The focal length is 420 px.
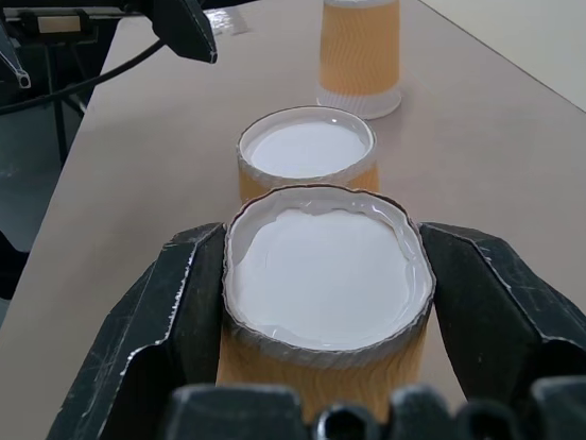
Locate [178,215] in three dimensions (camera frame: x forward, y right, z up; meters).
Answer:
(0.266, -0.072, 0.003)

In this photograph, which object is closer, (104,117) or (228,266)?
(228,266)

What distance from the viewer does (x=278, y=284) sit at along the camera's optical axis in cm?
9.5

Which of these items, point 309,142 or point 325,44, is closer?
point 309,142

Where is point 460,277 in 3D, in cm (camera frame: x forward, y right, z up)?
(8.7, 3.4, -1.2)

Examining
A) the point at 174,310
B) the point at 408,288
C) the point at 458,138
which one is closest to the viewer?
the point at 174,310

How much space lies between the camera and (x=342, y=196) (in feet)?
0.389

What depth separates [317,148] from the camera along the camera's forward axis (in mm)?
173

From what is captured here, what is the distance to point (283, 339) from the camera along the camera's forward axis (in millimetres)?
80

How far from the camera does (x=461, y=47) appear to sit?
1.484ft

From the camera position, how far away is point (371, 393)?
8.6 cm

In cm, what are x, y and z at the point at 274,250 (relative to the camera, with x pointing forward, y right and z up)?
(10.4, -0.5, -0.7)

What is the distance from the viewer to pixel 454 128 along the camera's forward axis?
326mm

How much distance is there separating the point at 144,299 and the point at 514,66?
0.446m

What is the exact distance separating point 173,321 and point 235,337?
1.14 inches

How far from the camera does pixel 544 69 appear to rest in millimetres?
397

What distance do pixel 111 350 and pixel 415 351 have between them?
0.062 m

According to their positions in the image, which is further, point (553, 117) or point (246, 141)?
point (553, 117)

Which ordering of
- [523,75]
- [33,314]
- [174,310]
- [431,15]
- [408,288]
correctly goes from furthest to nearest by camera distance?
[431,15], [523,75], [33,314], [408,288], [174,310]

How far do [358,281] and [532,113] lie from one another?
0.316 metres

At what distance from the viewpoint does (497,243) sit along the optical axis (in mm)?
80

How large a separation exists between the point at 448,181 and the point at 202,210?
0.525 ft

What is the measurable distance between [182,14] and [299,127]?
0.246 feet
